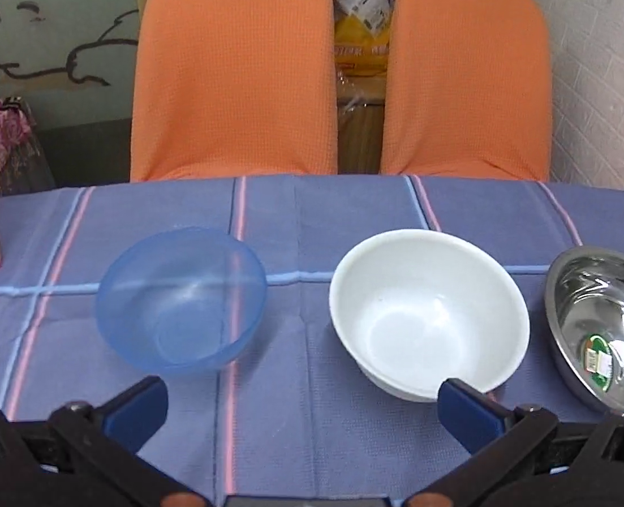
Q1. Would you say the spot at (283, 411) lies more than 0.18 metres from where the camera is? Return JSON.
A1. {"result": true}

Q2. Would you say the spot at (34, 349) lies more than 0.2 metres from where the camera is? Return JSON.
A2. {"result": true}

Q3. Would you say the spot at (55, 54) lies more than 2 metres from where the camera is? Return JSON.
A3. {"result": false}

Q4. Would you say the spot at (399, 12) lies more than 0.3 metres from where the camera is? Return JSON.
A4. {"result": true}

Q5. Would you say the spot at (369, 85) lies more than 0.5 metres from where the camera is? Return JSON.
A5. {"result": true}

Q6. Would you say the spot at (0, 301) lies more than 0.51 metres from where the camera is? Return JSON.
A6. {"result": false}

